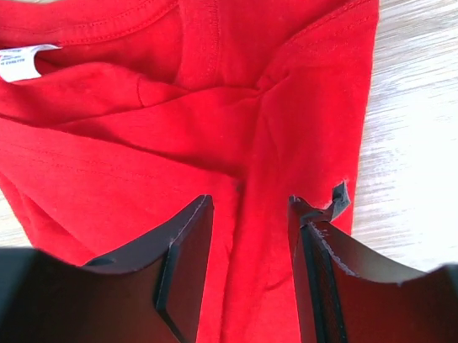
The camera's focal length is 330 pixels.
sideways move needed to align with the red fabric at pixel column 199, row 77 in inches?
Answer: left: 1.0
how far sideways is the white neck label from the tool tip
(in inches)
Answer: left: 4.8
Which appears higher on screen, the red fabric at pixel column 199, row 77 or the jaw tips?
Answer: the red fabric at pixel column 199, row 77
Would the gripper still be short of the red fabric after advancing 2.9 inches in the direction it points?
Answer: no
